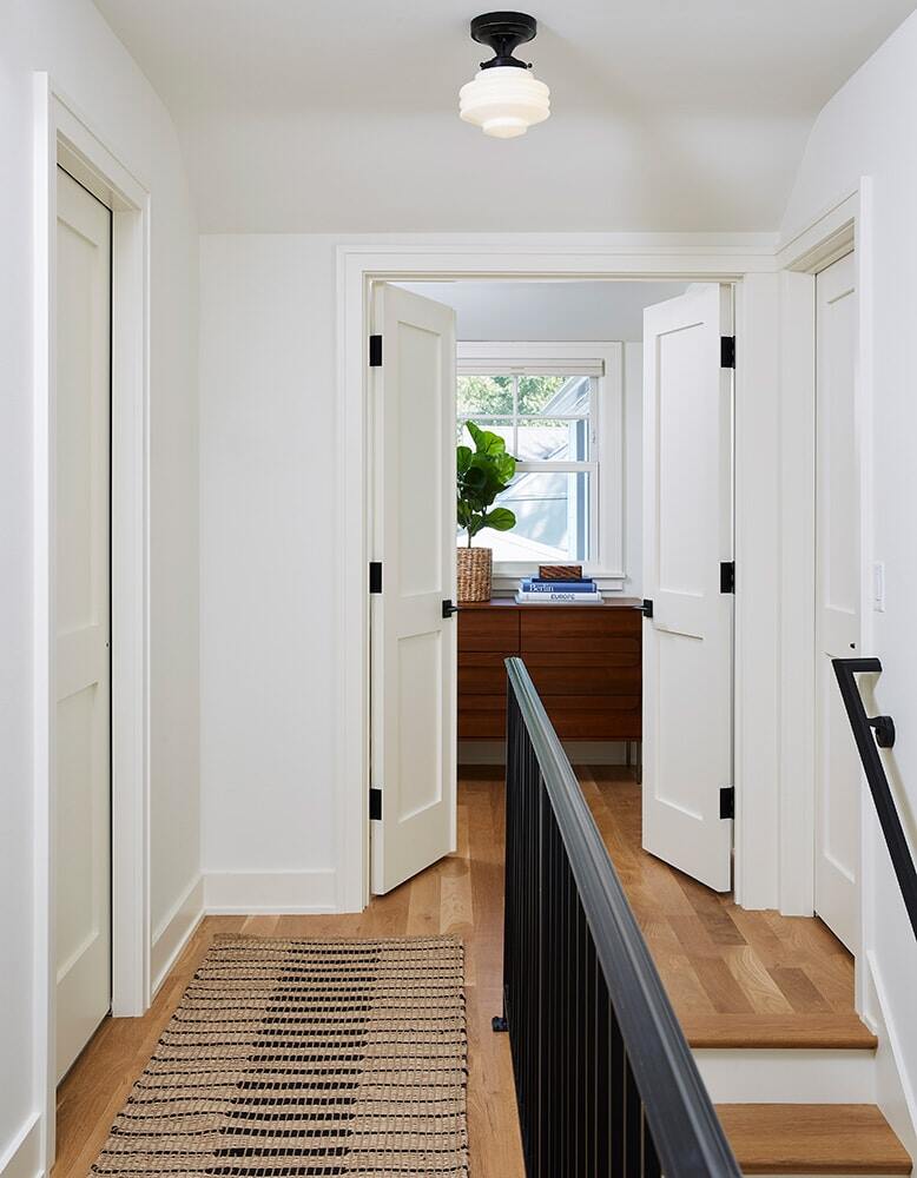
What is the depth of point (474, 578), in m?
5.281
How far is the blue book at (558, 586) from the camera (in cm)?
520.7
